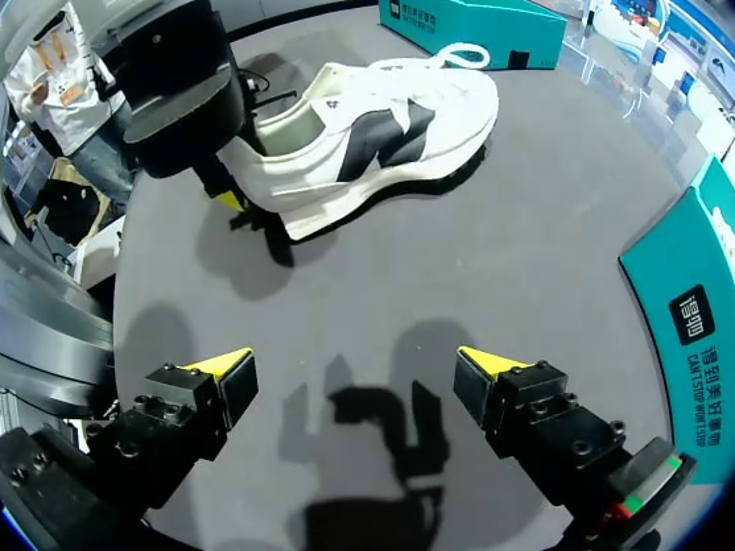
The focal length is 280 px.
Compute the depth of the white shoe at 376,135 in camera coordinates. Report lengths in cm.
20.8 centimetres
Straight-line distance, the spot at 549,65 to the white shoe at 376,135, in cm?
55.1 centimetres
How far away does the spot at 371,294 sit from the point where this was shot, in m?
0.246 metres
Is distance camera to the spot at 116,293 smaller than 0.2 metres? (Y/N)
N
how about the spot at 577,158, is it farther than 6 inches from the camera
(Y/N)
Y
